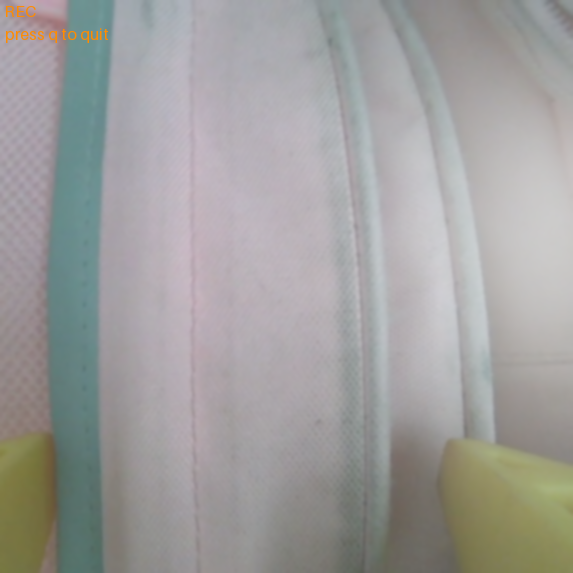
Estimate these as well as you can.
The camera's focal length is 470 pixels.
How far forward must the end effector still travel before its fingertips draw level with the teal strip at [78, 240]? 1.5 cm
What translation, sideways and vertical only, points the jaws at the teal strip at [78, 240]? left 3.3 cm and up 4.1 cm
